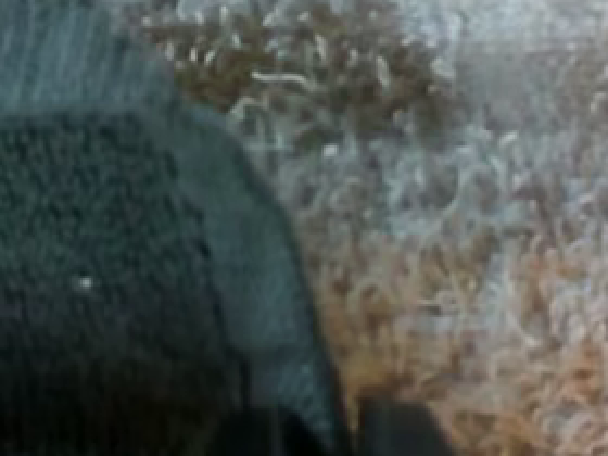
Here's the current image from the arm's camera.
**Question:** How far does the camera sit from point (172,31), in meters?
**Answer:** 0.164 m

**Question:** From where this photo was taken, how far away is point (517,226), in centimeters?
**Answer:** 16.0 cm

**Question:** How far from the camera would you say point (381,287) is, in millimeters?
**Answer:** 164 mm

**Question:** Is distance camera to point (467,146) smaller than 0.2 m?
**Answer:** yes

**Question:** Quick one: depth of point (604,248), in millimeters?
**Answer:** 159 mm

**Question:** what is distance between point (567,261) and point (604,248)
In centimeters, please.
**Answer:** 0.5 cm

